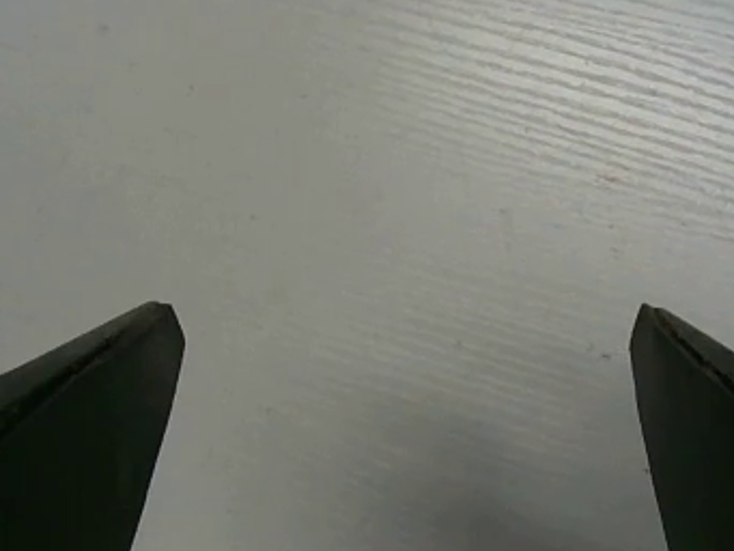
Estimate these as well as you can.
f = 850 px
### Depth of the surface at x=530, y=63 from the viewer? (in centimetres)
24.9 cm from the camera.

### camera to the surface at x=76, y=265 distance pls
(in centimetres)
The camera is 30.3 cm from the surface at x=76, y=265.

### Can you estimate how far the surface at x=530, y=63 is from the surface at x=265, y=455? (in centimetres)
I'd say 15.1 cm.

